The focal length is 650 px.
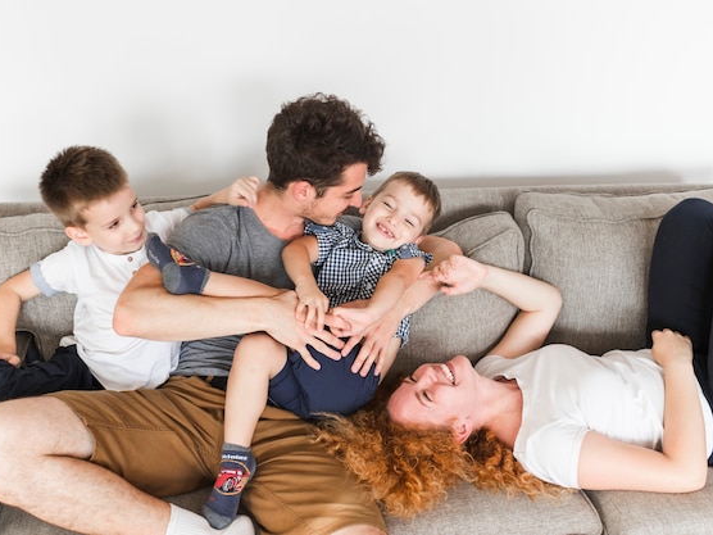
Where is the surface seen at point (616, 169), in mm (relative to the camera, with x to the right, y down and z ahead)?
(1020, -383, 2562)

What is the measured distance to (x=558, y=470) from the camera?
164 centimetres

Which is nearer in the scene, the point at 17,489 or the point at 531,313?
the point at 17,489

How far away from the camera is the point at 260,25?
2103 mm

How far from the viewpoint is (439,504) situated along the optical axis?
1.64m

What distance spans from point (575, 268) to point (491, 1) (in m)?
0.94

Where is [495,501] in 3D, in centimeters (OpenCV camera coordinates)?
(36, 60, 166)

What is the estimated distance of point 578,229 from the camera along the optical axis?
207 centimetres

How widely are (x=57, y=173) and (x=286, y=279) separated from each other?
2.18 feet

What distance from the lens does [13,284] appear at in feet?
5.94

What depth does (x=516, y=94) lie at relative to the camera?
2345 mm

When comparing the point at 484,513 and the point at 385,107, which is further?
the point at 385,107

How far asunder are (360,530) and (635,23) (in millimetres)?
1943

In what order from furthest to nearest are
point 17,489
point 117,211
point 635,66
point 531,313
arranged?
point 635,66 → point 531,313 → point 117,211 → point 17,489

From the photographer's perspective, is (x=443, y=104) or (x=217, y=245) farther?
(x=443, y=104)

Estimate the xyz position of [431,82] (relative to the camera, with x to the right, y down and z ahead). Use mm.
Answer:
(263, -648, 2276)

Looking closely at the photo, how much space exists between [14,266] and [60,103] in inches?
23.3

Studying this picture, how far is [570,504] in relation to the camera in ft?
5.51

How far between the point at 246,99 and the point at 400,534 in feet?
4.79

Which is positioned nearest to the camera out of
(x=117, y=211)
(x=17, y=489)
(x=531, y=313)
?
(x=17, y=489)

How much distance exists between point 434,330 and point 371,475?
527 millimetres

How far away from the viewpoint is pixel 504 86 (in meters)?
2.33

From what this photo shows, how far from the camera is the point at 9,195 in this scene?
2252 millimetres
